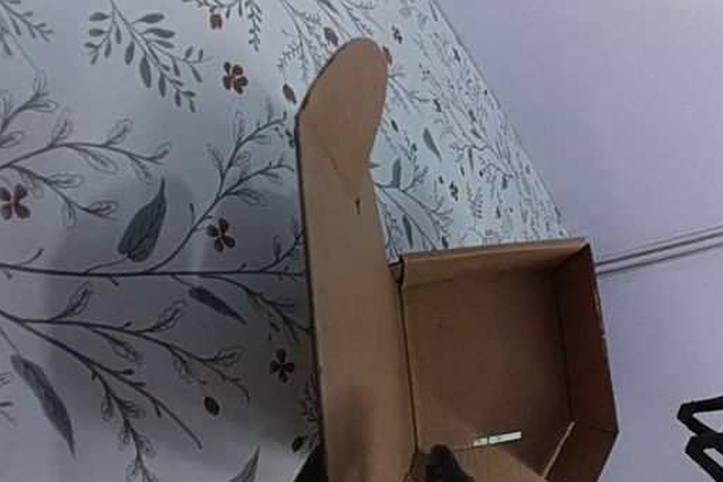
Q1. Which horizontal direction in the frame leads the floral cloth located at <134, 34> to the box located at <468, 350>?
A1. right

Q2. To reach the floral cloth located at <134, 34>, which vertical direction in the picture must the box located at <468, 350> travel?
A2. up

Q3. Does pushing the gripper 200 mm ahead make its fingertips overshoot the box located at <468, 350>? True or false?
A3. true

